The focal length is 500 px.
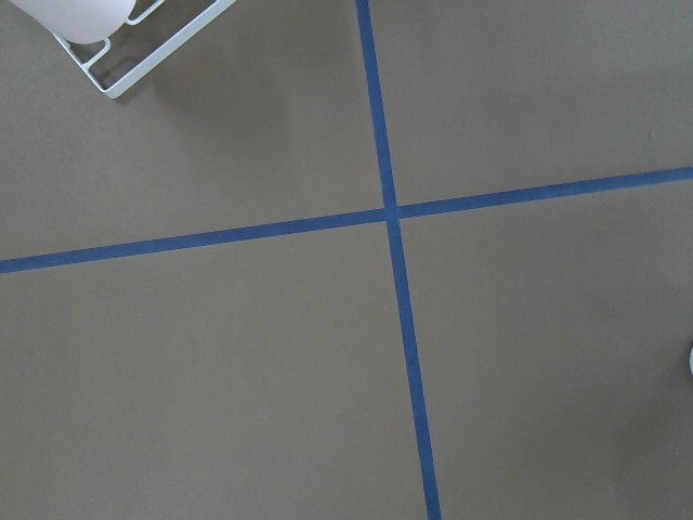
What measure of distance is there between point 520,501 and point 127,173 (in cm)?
38.9

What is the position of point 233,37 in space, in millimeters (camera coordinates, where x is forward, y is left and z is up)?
(396, 89, 177)

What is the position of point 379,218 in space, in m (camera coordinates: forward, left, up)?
(0.386, -0.025, 0.034)

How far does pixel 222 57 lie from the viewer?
39.5cm

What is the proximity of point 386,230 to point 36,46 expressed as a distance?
31.4 centimetres

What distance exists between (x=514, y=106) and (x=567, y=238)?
0.109 meters

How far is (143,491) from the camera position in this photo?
380 millimetres

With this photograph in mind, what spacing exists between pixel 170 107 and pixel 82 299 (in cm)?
16.3

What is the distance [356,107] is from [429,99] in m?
0.057

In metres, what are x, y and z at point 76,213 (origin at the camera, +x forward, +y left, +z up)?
(0.392, 0.211, 0.038)

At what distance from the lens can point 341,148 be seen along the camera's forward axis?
39.0 centimetres

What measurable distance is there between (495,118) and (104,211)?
311mm

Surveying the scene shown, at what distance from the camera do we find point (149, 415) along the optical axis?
383 millimetres

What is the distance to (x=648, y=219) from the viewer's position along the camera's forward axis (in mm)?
382

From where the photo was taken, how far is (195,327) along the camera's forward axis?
385 mm

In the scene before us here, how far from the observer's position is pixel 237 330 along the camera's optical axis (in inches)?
15.14

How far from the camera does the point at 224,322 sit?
385 millimetres

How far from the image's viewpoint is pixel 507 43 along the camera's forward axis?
39.1cm
